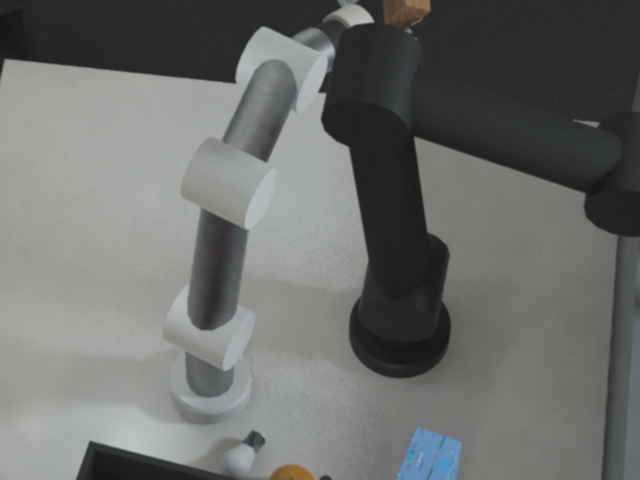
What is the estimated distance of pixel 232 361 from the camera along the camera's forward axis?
3.584m

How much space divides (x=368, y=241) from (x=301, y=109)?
0.203 m

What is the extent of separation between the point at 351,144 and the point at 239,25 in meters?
1.534

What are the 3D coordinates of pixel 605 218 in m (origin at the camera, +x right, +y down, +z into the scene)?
(0.349, -0.026, 3.359)

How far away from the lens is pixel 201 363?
3604 millimetres

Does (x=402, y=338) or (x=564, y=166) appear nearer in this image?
(x=564, y=166)

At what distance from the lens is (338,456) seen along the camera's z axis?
12.069 feet

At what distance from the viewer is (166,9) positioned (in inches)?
189.31

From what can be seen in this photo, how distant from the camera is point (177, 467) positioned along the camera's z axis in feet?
11.584

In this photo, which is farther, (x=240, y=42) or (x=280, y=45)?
(x=240, y=42)

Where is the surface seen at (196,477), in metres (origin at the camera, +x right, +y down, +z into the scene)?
(-0.159, 0.305, 3.530)

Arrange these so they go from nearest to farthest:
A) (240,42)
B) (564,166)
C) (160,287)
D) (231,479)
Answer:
1. (564,166)
2. (231,479)
3. (160,287)
4. (240,42)

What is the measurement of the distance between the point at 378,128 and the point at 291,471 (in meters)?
0.566

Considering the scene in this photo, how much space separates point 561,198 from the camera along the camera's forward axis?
3.900 metres

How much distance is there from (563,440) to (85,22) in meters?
1.468

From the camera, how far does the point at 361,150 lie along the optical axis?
10.947 feet

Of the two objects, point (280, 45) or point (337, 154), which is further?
point (337, 154)

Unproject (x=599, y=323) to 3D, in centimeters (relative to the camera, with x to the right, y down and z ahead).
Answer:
(38.6, 11.5, 379.5)

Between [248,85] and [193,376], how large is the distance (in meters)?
0.406

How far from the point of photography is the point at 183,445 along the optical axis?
3.682 meters

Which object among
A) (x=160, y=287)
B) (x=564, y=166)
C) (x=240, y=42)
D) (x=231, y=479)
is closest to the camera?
(x=564, y=166)

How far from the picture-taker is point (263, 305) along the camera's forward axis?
379.8cm

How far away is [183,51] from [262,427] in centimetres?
122.2
